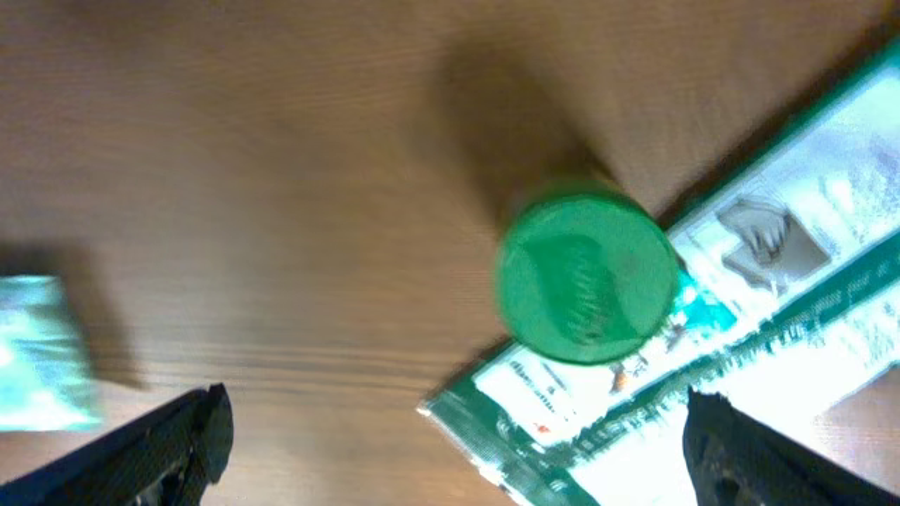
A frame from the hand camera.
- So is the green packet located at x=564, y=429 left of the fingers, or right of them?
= right
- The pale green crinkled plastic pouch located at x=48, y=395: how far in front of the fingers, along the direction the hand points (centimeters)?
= 16.8
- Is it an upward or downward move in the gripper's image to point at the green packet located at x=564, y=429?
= down
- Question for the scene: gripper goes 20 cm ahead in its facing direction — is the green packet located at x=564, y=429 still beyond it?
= No
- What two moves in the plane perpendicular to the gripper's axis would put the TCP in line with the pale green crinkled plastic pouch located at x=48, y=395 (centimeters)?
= left 27.5, down 14.9
